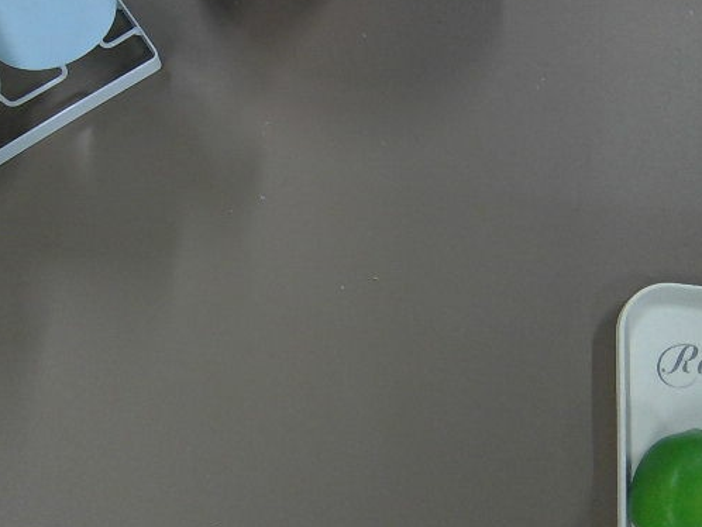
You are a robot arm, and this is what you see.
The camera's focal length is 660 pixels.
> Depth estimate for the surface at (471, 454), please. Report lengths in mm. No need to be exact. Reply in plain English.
In this image, the depth of the surface at (471, 454) is roughly 400 millimeters.
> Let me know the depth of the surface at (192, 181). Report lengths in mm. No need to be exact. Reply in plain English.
The camera is separated from the surface at (192, 181) by 423 millimeters.
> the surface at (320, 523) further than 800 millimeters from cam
no
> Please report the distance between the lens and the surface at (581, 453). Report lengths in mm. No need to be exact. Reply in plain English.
The distance from the camera to the surface at (581, 453) is 406 millimeters.
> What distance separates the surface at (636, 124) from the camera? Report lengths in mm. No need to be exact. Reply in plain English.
Seen from the camera, the surface at (636, 124) lies at a depth of 459 millimeters.
